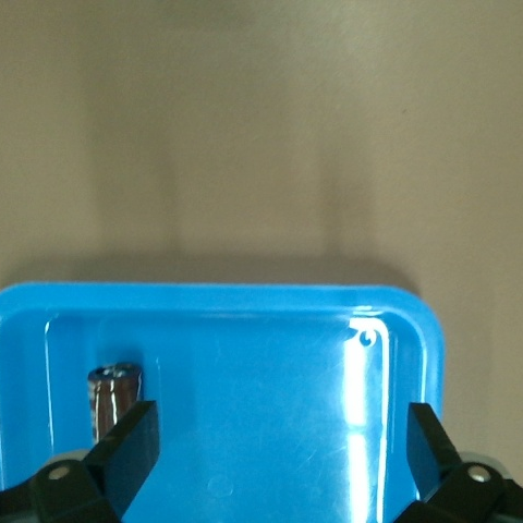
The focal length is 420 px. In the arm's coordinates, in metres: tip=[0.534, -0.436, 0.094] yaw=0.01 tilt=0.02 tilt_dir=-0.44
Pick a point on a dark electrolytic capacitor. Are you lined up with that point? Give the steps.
Dark electrolytic capacitor: pixel (113, 384)
Where the gripper would land: (289, 350)
Offset right in the image ≈ -0.099 m
Offset up in the image ≈ -0.009 m
Image right, in the arm's axes = (cos(yaw), sin(yaw)) = (cos(0.01), sin(0.01)) = (1.000, 0.010)
Image up, in the arm's axes = (-sin(yaw), cos(yaw)) = (-0.010, 1.000)
Move = offset right · image right + offset up · image up = -0.099 · (1.000, 0.010) + (-0.009) · (-0.010, 1.000) = (-0.099, -0.010) m
Goal = tip + move = (0.534, -0.436) + (-0.099, -0.010) = (0.435, -0.446) m
Distance to move = √((-0.099)² + (-0.010)²) = 0.100 m
Lined up (within 0.02 m)? 0.100 ≥ 0.02, so no
